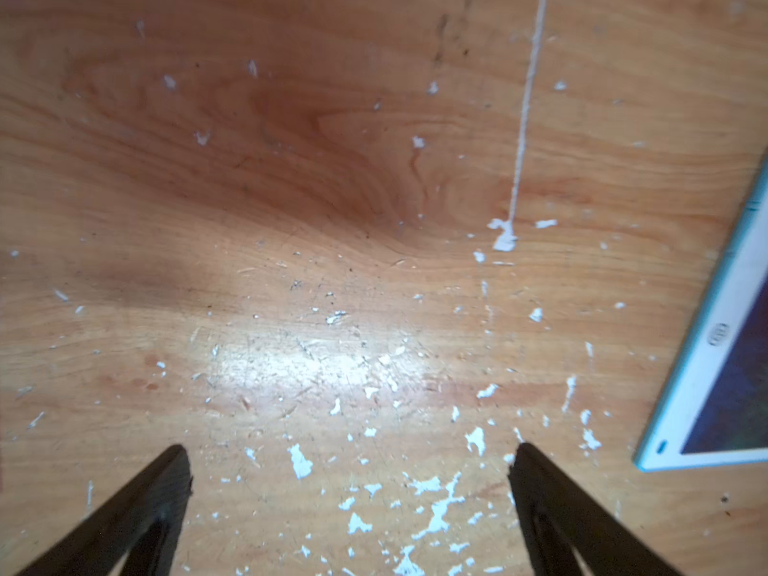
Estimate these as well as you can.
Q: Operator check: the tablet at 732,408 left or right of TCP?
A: right
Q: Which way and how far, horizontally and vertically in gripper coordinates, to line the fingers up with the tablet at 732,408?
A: 25.2 cm right and 7.9 cm down
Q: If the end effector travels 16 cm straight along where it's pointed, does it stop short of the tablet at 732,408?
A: No
